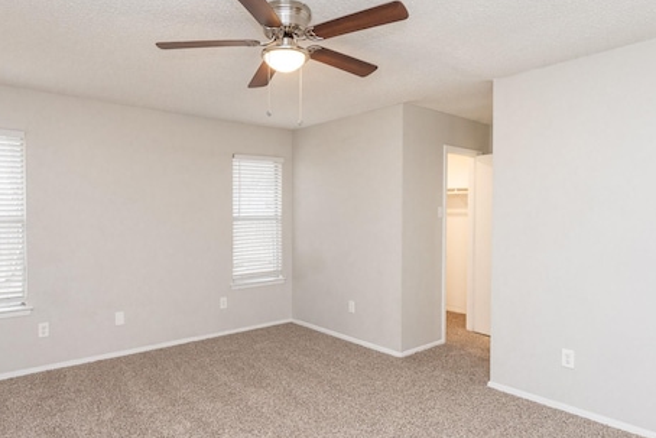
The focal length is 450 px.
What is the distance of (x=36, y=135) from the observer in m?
3.76

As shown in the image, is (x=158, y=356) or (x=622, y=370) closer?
(x=622, y=370)

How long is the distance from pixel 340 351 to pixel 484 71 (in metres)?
2.81

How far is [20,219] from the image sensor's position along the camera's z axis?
368 cm

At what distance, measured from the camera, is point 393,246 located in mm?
4360

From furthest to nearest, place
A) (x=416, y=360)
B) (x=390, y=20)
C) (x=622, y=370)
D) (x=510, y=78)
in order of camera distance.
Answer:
(x=416, y=360), (x=510, y=78), (x=622, y=370), (x=390, y=20)

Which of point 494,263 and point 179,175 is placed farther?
point 179,175

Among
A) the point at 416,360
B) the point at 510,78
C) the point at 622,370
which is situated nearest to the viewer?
the point at 622,370

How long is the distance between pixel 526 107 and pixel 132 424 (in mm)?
3517

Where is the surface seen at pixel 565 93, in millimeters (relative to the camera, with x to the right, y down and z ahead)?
(1625, -859, 3171)

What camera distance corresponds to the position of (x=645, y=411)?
9.22 ft

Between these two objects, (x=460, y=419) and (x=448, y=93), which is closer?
(x=460, y=419)

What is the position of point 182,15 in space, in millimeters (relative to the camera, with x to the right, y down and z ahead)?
(-768, -1070, 2360)

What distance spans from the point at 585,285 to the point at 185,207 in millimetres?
3671

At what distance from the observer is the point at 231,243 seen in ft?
16.7

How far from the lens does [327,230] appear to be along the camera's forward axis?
513cm

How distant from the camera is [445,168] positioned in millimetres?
4762

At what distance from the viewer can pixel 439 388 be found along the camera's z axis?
11.6ft

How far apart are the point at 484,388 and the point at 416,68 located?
2.50 m

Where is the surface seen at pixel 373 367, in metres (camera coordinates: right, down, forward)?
(0.40, 1.32, 3.97)

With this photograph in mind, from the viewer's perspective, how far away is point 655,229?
9.14 ft

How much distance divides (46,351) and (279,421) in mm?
2335

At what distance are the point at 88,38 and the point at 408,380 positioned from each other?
11.0ft
